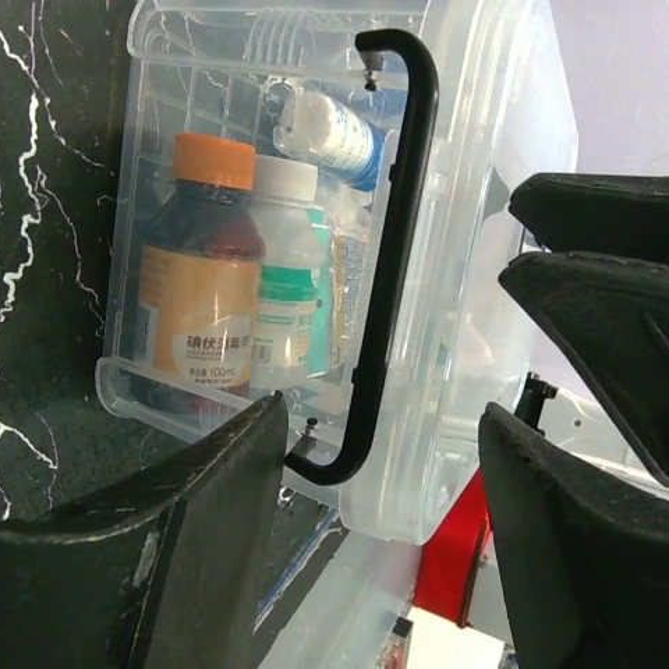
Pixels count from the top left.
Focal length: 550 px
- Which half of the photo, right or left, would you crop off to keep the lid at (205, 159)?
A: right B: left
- A: right
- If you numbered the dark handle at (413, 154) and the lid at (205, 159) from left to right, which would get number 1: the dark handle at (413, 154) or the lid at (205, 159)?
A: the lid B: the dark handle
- A: the lid
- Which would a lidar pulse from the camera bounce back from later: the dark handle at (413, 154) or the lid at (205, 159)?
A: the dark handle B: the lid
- B: the lid
